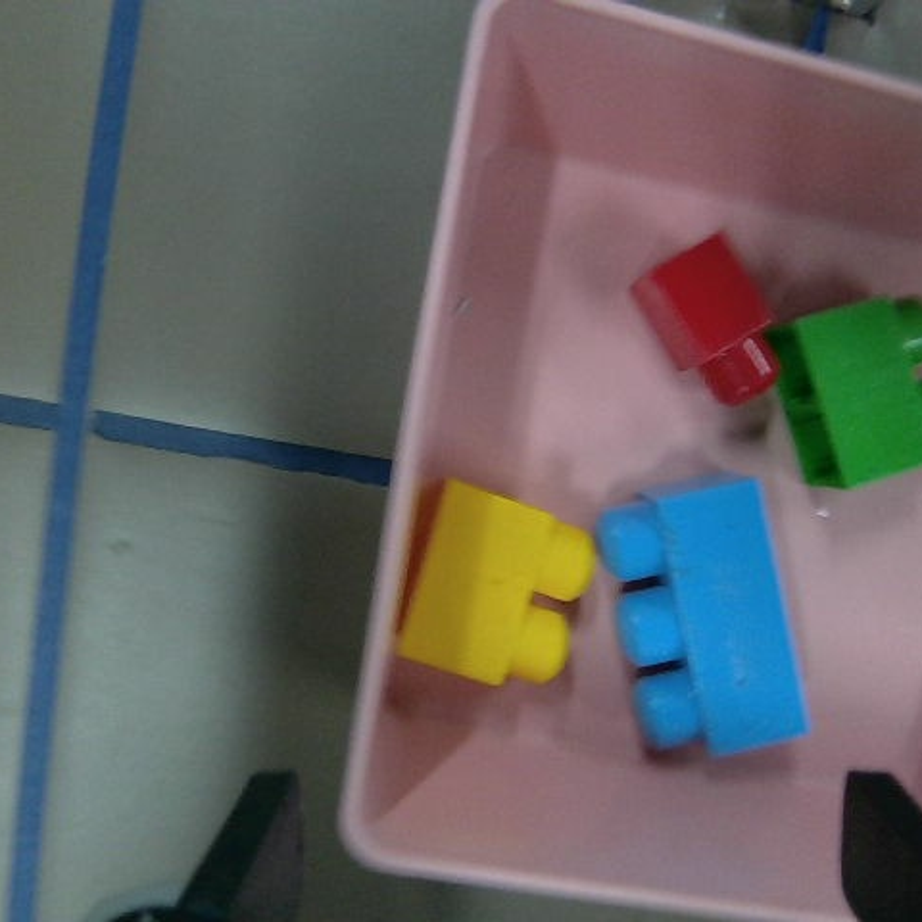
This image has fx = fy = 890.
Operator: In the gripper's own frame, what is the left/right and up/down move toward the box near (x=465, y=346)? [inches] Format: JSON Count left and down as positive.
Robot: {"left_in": 1.2, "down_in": -3.2}
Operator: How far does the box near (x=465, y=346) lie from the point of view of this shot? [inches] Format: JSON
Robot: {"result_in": 13.1}
